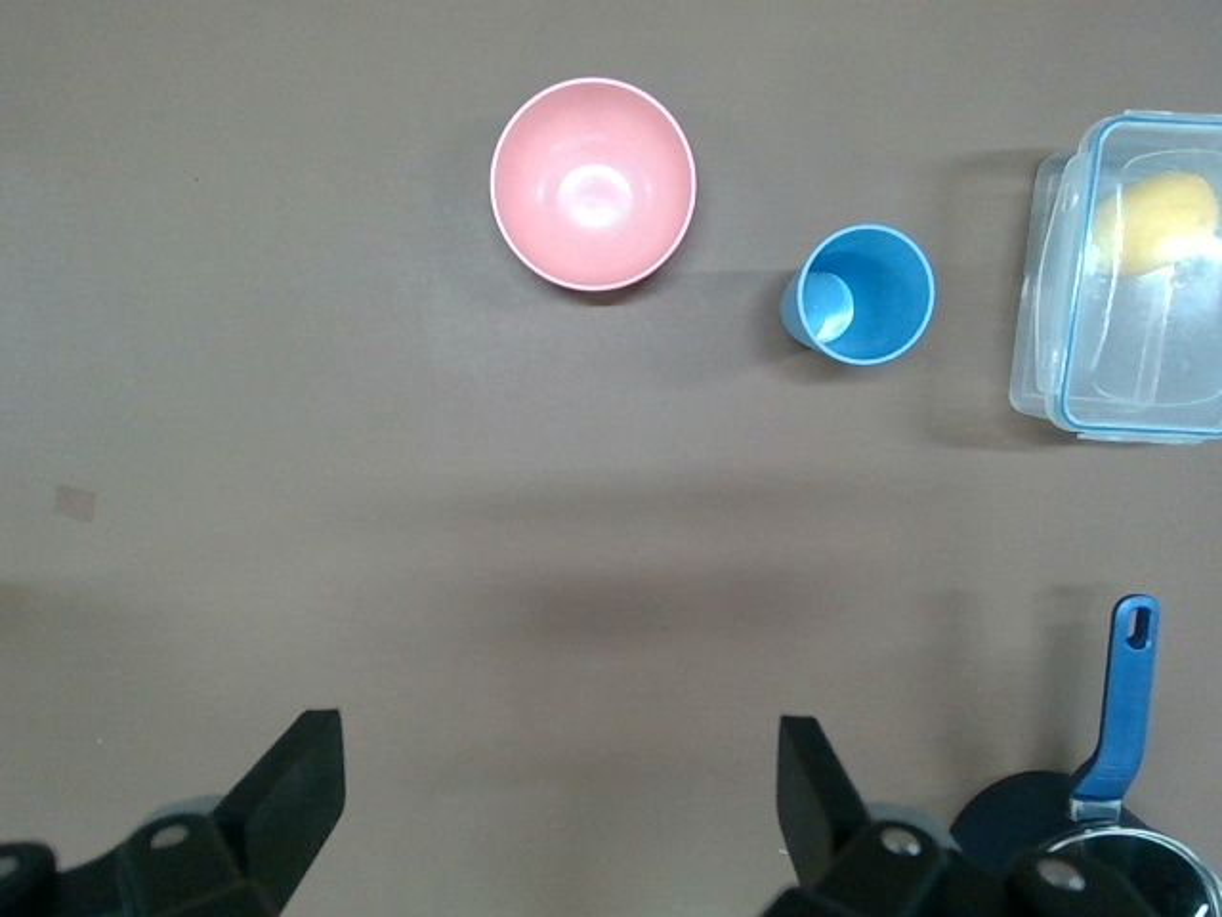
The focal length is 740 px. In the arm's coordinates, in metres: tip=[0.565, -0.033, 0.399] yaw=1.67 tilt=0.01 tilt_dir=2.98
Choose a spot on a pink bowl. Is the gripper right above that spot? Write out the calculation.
Pink bowl: at (594, 186)
Spot straight below the gripper: (594, 486)
Offset right in the picture ≈ 0.003 m
Offset up in the picture ≈ 0.217 m
Picture right, in the arm's axes = (cos(yaw), sin(yaw)) = (cos(1.67), sin(1.67)) = (-0.099, 0.995)
Picture up, in the arm's axes = (-sin(yaw), cos(yaw)) = (-0.995, -0.099)
Move = offset right × picture right + offset up × picture up = 0.003 × (-0.099, 0.995) + 0.217 × (-0.995, -0.099) = (-0.216, -0.018) m
Target = tip + move = (0.565, -0.033) + (-0.216, -0.018) = (0.349, -0.051) m
Length of the move = √((-0.216)² + (-0.018)²) = 0.217 m
Lined up (within 0.02 m)? 0.217 ≥ 0.02, so no
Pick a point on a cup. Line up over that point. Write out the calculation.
Cup: at (863, 295)
Spot straight below the gripper: (594, 486)
Offset right in the picture ≈ 0.195 m
Offset up in the picture ≈ 0.138 m
Picture right, in the arm's axes = (cos(yaw), sin(yaw)) = (cos(1.67), sin(1.67)) = (-0.099, 0.995)
Picture up, in the arm's axes = (-sin(yaw), cos(yaw)) = (-0.995, -0.099)
Move = offset right × picture right + offset up × picture up = 0.195 × (-0.099, 0.995) + 0.138 × (-0.995, -0.099) = (-0.157, 0.180) m
Target = tip + move = (0.565, -0.033) + (-0.157, 0.180) = (0.408, 0.147) m
Length of the move = √((-0.157)² + 0.180²) = 0.239 m
Lined up to begin with (within 0.02 m)? 0.239 ≥ 0.02, so no
